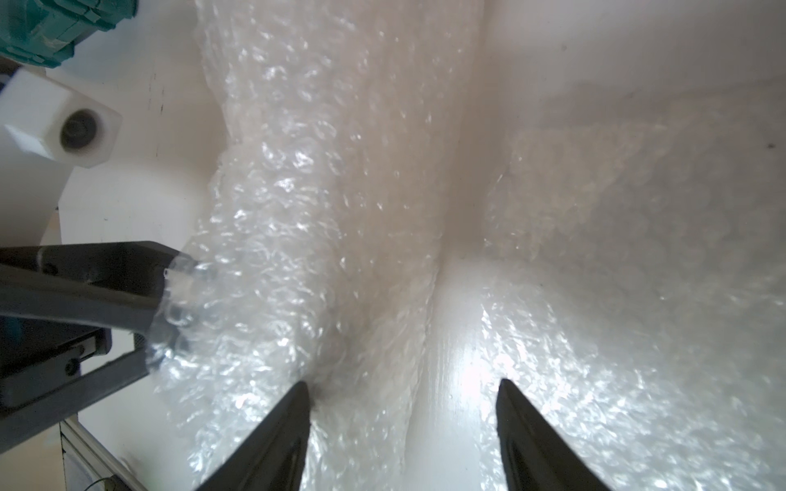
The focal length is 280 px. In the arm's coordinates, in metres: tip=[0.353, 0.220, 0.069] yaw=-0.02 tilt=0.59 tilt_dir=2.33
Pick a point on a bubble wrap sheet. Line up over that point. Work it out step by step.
Bubble wrap sheet: at (634, 312)
Going straight down, the gripper lands at: (446, 335)
Offset right in the image: about 0.080 m
Offset up in the image: about 0.023 m
Image right, in the arm's axes = (cos(yaw), sin(yaw)) = (cos(-0.02), sin(-0.02)) = (1.000, -0.020)
Image up, in the arm's axes = (-sin(yaw), cos(yaw)) = (0.020, 1.000)
Move = offset right * image right + offset up * image up = 0.080 * (1.000, -0.020) + 0.023 * (0.020, 1.000) = (0.080, 0.021) m
New position = tip + move = (0.353, 0.220) + (0.080, 0.021) = (0.433, 0.241) m
Distance to move = sqrt(0.080^2 + 0.021^2) = 0.083 m
Already lined up (within 0.02 m)? 0.083 >= 0.02, so no
